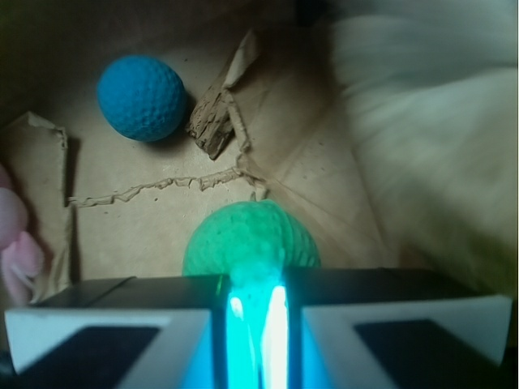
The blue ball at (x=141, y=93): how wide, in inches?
My estimate is 1.6 inches.
